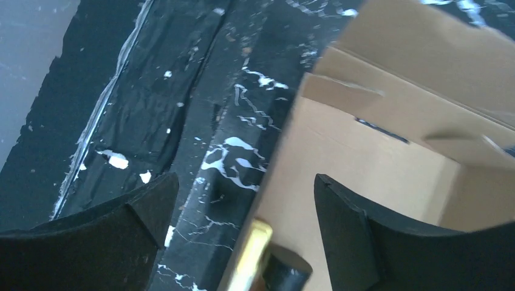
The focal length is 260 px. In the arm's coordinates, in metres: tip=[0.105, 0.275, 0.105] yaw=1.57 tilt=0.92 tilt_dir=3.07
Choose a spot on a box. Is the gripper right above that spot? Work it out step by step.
Box: pixel (433, 173)
Spot straight below the gripper: (238, 172)
Gap right in the image ~ 0.193 m
Gap up in the image ~ -0.003 m
Image right, in the arm's axes = (cos(yaw), sin(yaw)) = (cos(1.57), sin(1.57)) = (0.001, 1.000)
Image up, in the arm's axes = (-sin(yaw), cos(yaw)) = (-1.000, 0.001)
Move = gap right * image right + gap up * image up = 0.193 * (0.001, 1.000) + (-0.003) * (-1.000, 0.001) = (0.003, 0.193) m
New position = tip + move = (0.105, 0.275) + (0.003, 0.193) = (0.108, 0.468) m
Length of the move = sqrt(0.003**2 + 0.193**2) = 0.193 m
Lined up (within 0.02 m)? 0.193 >= 0.02, so no
